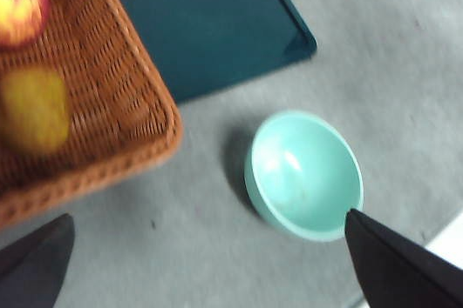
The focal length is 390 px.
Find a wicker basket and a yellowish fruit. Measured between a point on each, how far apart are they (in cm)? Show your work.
Wicker basket: pixel (100, 136), depth ≈ 35.5 cm
Yellowish fruit: pixel (33, 110), depth ≈ 29.1 cm
Difference in the image plane ≈ 3.7 cm
Depth difference = 35.5 - 29.1 = 6.4 cm
Straight-line distance = √(difference in the image plane² + depth difference²) = √(3.7² + 6.4²) = 7.4 cm
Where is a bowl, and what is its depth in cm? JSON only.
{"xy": [303, 175], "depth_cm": 43.1}
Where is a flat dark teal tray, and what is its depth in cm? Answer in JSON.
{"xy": [209, 23], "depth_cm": 47.1}
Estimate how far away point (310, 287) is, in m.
0.382
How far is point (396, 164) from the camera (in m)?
0.496
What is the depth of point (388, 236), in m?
0.102
